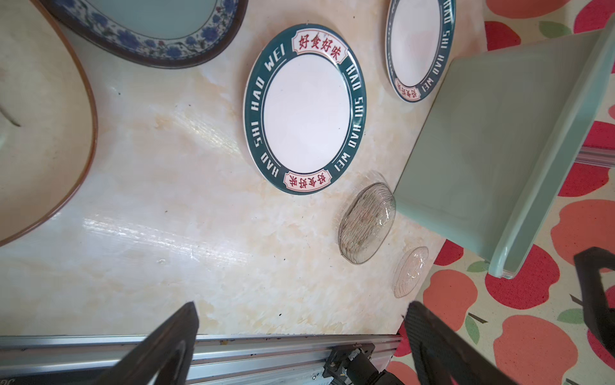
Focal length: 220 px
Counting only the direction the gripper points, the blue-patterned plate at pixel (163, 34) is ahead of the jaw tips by 6 inches.
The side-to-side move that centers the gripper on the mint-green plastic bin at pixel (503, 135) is 12 inches to the right.
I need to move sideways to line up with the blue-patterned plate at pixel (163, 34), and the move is 4 inches to the left.
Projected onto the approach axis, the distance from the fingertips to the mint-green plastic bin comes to 10 inches.
